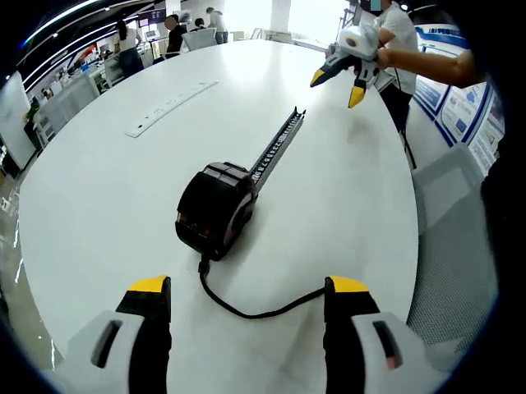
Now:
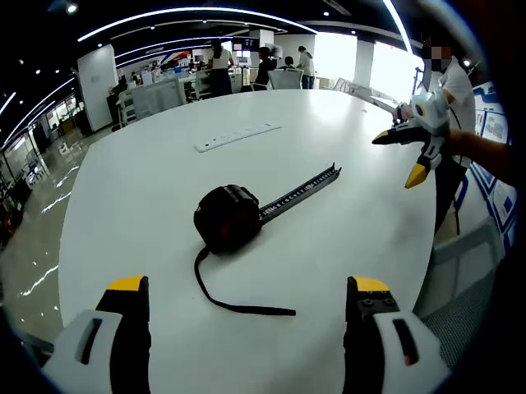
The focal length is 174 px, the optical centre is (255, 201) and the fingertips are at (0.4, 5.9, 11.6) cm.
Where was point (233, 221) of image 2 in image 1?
[238, 211]
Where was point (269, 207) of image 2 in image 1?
[251, 174]
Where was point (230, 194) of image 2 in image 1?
[219, 178]
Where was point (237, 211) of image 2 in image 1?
[241, 197]
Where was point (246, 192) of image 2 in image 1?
[235, 167]
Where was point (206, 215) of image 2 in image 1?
[195, 220]
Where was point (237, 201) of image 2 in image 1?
[235, 185]
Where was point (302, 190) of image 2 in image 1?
[277, 143]
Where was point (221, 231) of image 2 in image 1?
[227, 230]
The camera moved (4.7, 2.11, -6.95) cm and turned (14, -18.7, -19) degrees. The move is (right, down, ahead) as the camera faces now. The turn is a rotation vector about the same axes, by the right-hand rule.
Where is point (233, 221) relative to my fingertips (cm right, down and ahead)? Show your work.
In image 1: (238, 211)
Lens distortion: small
With the camera's turn undone = (238, 211) rotated by (-14, 18.7, 19) degrees = (285, 259)
Disparity in x = 285 - 233 = 52 px
Pixels from centre = 285 - 255 = 30 px
Depth = (focal length · move right - pixels from centre · move ahead) / disparity = (174 · 4.7 - 30 · (-6.95)) / 52 = (817.8 - (-208.5)) / 52 = 1026.3 / 52 = 19.7 cm
Right of the camera = (x - centre x) · depth / focal length = (233 - 255) · 19.7 / 174 = -2.5 cm
Down from the camera = (y - centre y) · depth / focal length = (221 - 201) · 19.7 / 174 = 2.3 cm
From the fingertips = (right, down, depth) - fingertips = (-2.5, 2.3, 19.7) - (0.4, 5.9, 11.6) = (-2.9, -3.6, 8.1) cm
Between the fingers? no
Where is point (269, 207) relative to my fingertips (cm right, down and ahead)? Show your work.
In image 1: (251, 174)
Lens distortion: small
With the camera's turn undone = (251, 174) rotated by (-14, 18.7, 19) degrees = (311, 226)
Disparity in x = 311 - 269 = 42 px
Pixels from centre = 311 - 255 = 56 px
Depth = (focal length · move right - pixels from centre · move ahead) / disparity = (174 · 4.7 - 56 · (-6.95)) / 42 = (817.8 - (-389.2)) / 42 = 1207 / 42 = 28.7 cm
Right of the camera = (x - centre x) · depth / focal length = (269 - 255) · 28.7 / 174 = 2.3 cm
Down from the camera = (y - centre y) · depth / focal length = (207 - 201) · 28.7 / 174 = 1.0 cm
From the fingertips = (right, down, depth) - fingertips = (2.3, 1.0, 28.7) - (0.4, 5.9, 11.6) = (1.9, -4.9, 17.1) cm
Between the fingers? no
